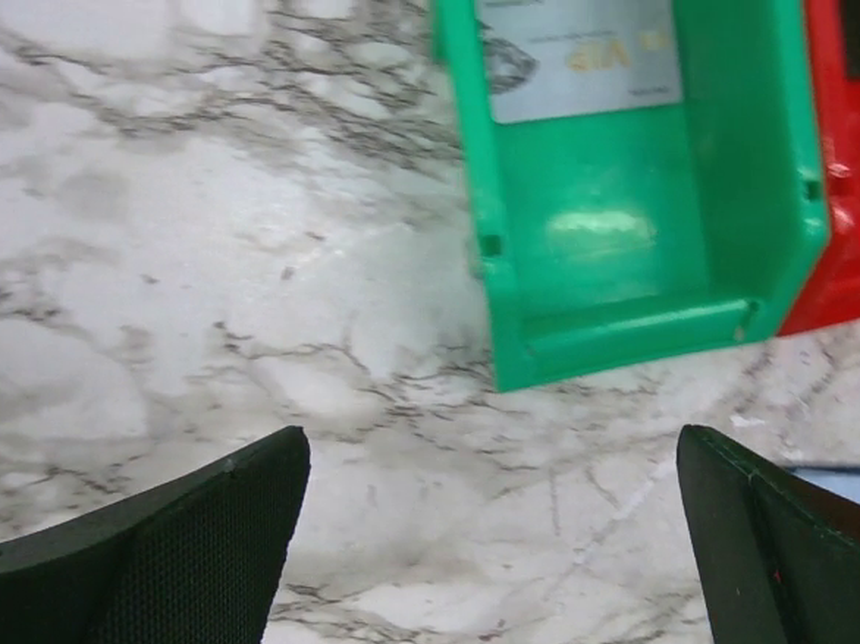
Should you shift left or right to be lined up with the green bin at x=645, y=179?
Right.
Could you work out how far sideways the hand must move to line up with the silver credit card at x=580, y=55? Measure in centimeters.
Right by 3.3 cm.
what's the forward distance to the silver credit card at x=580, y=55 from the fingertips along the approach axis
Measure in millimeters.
195 mm.
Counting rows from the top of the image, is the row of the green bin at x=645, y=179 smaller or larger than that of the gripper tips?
Smaller.
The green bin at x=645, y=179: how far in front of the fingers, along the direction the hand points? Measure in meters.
0.164 m.
